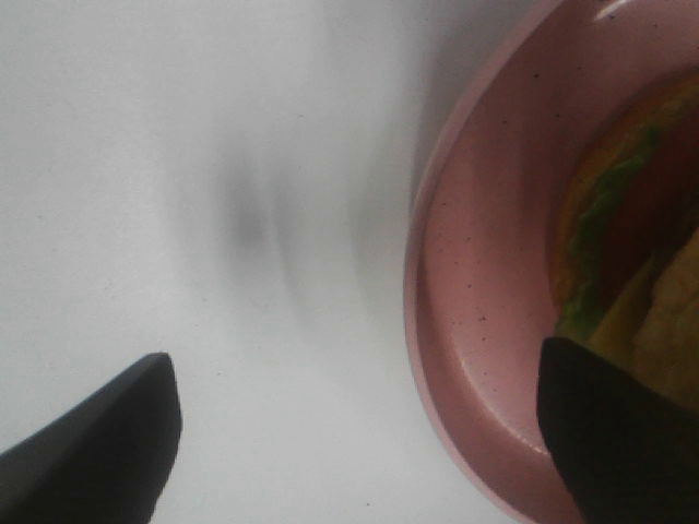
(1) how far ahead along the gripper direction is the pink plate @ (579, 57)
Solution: 6.1 centimetres
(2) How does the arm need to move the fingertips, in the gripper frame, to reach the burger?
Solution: Right 7.6 centimetres, then up 1.3 centimetres, then forward 3.7 centimetres
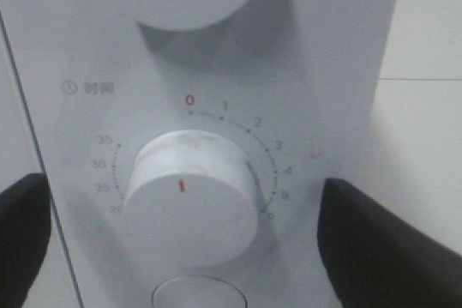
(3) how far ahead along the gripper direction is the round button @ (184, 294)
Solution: 2.0 centimetres
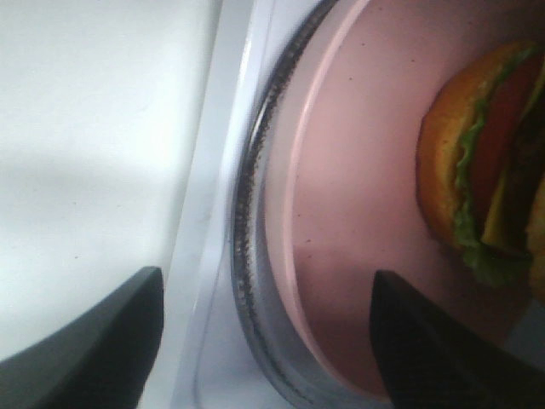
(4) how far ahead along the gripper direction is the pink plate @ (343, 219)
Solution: 6.5 centimetres
